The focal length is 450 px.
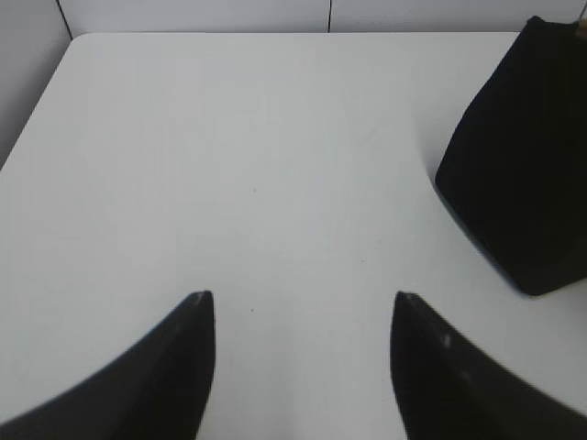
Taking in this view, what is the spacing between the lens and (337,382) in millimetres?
305

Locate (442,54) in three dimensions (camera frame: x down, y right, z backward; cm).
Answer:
(-20.4, 20.2, -61.5)

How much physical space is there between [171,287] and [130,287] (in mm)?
32

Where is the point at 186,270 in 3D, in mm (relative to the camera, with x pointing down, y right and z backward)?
(53, -86, -365)

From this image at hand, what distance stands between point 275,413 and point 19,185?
32.3cm

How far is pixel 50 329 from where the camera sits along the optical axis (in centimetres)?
32.9

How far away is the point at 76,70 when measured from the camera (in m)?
0.579

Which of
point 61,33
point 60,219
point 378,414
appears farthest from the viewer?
point 61,33

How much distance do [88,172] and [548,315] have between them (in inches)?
16.57

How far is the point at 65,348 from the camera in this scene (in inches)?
12.56

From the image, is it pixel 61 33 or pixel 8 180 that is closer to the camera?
pixel 8 180

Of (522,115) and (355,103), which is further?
(355,103)

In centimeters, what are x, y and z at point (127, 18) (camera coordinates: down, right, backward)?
(-26.3, -23.4, -64.2)

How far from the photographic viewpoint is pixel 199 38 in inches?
25.16

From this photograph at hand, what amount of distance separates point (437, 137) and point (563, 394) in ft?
0.901

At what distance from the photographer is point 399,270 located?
1.207 ft

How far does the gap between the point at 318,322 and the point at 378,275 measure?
0.214 feet

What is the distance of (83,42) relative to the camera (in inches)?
24.79

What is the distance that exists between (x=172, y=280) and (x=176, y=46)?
0.390m

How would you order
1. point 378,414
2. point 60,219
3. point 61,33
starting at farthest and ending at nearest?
point 61,33
point 60,219
point 378,414

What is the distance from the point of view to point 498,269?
37.0 cm

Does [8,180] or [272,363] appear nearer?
[272,363]

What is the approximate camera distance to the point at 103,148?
0.469m
